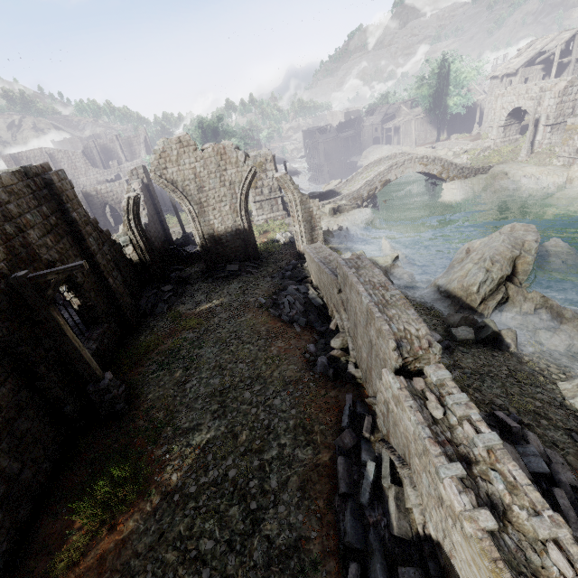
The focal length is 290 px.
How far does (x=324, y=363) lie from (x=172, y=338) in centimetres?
684

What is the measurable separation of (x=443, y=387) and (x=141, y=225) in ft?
54.3

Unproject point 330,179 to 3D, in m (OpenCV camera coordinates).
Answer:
(8.92, -23.32, 61.41)

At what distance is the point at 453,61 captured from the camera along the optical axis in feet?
150

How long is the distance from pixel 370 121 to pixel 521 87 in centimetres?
4241

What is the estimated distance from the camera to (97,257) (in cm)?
1199

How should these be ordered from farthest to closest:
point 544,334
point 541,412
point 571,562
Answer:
1. point 544,334
2. point 541,412
3. point 571,562

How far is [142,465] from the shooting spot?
684 centimetres

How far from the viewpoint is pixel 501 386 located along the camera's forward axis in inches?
308

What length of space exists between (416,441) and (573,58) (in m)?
55.0

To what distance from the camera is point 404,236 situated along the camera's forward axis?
25062 millimetres

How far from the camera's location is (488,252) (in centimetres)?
1298

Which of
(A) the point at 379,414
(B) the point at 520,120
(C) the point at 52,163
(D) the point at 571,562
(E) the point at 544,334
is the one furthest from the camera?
(C) the point at 52,163

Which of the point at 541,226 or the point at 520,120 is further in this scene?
the point at 520,120

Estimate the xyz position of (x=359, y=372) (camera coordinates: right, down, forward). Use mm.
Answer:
(1970, 2322, 8031)

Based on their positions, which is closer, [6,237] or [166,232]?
[6,237]

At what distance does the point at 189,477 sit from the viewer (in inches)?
259

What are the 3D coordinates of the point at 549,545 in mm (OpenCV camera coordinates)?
(2478, 2443, 2748)

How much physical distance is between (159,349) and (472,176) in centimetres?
3605

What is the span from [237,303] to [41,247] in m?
7.39

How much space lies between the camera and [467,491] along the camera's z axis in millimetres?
3168

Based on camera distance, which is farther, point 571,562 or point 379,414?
point 379,414

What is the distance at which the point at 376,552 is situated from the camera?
14.7 feet
